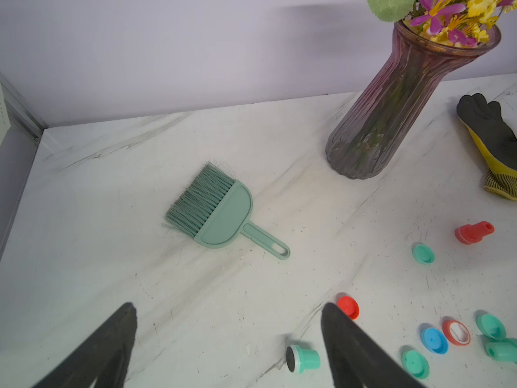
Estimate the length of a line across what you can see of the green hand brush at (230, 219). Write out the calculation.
True size ~ 19.2 cm
Edges: (184, 190), (288, 256)
Apparent size = sqrt((288 - 184)**2 + (256 - 190)**2) = 123 px
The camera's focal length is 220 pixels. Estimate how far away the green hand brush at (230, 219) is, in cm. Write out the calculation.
Depth = focal length * true size / apparent size = 220 * 19.2 / 123 = 34.3 cm
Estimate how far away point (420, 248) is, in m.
0.329
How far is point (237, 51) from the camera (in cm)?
41.6
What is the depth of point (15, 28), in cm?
33.6
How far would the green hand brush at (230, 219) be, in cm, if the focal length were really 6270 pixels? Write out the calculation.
Depth = focal length * true size / apparent size = 6270 * 19.2 / 123 = 978.7 cm
